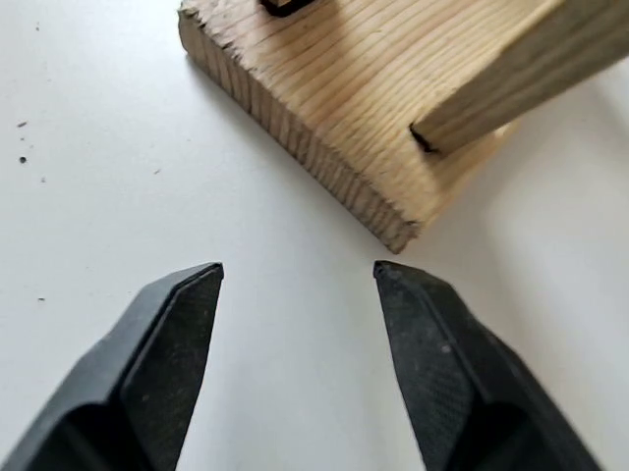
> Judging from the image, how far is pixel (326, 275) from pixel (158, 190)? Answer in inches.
3 inches.
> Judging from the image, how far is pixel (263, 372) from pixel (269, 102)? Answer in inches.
4 inches.
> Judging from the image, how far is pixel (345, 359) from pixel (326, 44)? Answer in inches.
5 inches.
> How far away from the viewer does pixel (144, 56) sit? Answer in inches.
6 inches.
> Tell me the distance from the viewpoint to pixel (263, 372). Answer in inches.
4 inches.
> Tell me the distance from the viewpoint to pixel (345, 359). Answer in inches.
5 inches.
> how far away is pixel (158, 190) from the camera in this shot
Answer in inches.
5 inches.
